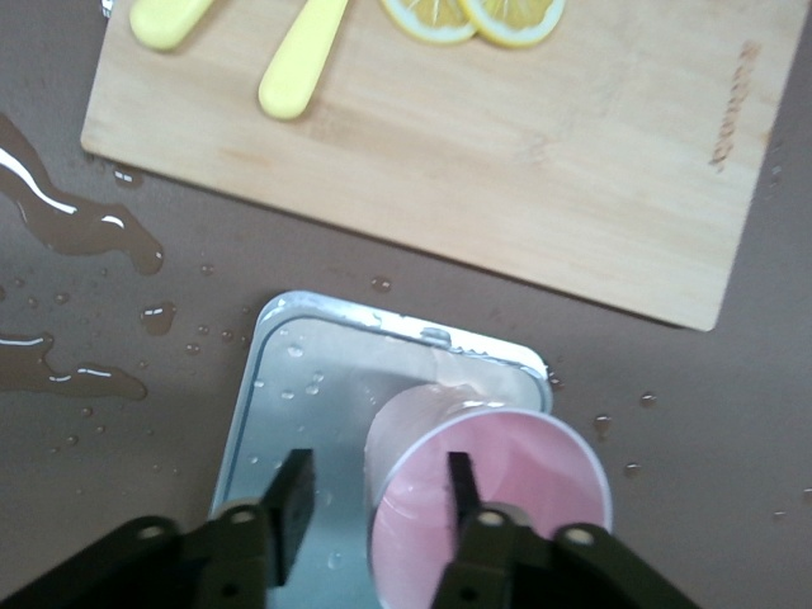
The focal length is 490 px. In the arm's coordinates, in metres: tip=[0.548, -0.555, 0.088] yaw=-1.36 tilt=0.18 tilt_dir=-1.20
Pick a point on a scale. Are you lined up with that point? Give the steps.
Scale: pixel (306, 382)
Where the gripper would land: (379, 495)
Error right in the image ≈ -0.025 m
Error up in the image ≈ 0.029 m
Image right, in the arm's axes = (cos(yaw), sin(yaw)) = (cos(-1.36), sin(-1.36)) = (0.209, -0.978)
Image up, in the arm's axes = (-sin(yaw), cos(yaw)) = (0.978, 0.209)
Move = error right × image right + error up × image up = -0.025 × (0.209, -0.978) + 0.029 × (0.978, 0.209) = (0.023, 0.031) m
Goal = tip + move = (0.548, -0.555) + (0.023, 0.031) = (0.571, -0.524) m
Length of the move = √(0.023² + 0.031²) = 0.039 m
Lined up (within 0.02 m)? 0.039 ≥ 0.02, so no
